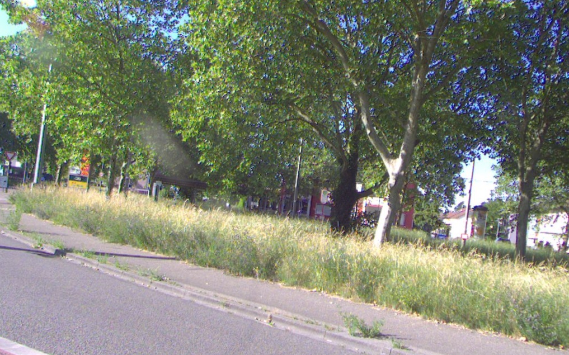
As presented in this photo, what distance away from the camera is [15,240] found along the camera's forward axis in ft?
48.4

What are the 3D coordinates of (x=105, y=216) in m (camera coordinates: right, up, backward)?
(-4.99, -1.06, -15.35)

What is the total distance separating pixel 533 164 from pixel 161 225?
70.3 feet

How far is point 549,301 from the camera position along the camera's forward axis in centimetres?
804

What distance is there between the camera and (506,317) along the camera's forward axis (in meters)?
8.53

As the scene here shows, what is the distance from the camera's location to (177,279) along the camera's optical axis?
10.4 meters

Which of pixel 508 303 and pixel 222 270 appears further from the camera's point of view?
pixel 222 270

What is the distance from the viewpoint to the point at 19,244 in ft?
45.5

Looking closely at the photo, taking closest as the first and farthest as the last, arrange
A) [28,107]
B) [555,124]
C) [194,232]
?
[194,232], [555,124], [28,107]

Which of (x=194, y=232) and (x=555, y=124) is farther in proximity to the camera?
(x=555, y=124)

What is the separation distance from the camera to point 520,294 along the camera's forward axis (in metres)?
8.23

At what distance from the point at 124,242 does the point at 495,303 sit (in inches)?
402

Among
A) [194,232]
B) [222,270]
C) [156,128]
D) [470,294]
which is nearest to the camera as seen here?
[470,294]

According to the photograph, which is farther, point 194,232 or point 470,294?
point 194,232

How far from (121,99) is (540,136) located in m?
21.4

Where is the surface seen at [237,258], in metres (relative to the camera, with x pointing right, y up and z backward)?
(-1.00, -1.65, -11.58)

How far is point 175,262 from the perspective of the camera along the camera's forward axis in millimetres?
12773

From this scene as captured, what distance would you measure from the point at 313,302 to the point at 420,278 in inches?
79.7

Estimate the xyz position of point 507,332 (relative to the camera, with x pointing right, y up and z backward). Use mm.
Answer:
(3386, -2278, -8244)

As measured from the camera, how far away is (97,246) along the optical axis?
1448 centimetres

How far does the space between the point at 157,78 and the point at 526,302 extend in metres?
24.4

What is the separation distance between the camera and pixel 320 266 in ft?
35.3

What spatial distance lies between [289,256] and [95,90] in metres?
17.1
